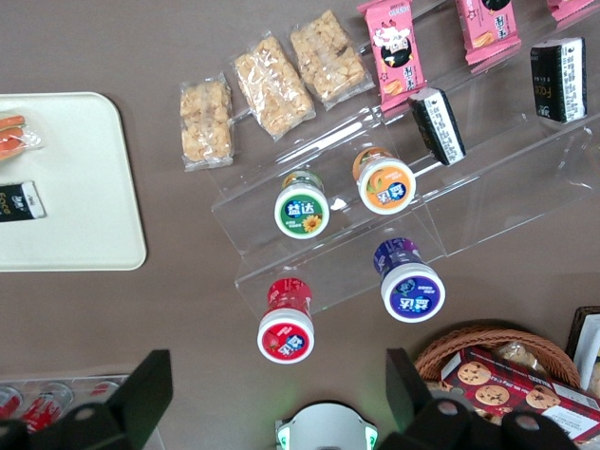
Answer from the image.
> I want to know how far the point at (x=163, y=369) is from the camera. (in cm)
Its depth is about 13.3 centimeters.
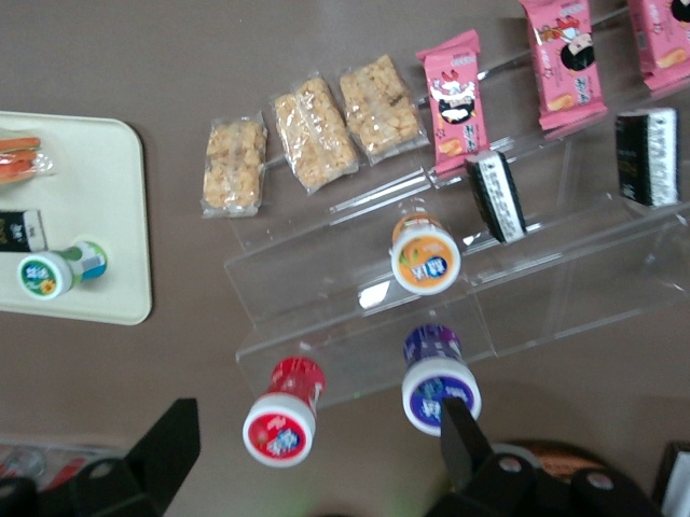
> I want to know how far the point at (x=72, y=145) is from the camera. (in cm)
Its depth is about 51.2 centimeters.
